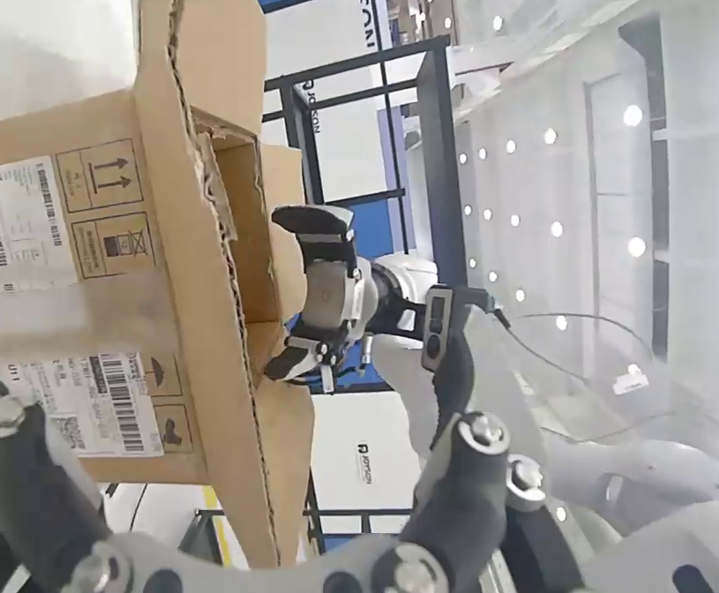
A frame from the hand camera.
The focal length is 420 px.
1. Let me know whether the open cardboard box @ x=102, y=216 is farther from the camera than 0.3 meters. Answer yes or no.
No
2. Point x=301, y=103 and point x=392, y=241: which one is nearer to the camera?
Point x=301, y=103
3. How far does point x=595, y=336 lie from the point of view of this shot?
5.45 meters
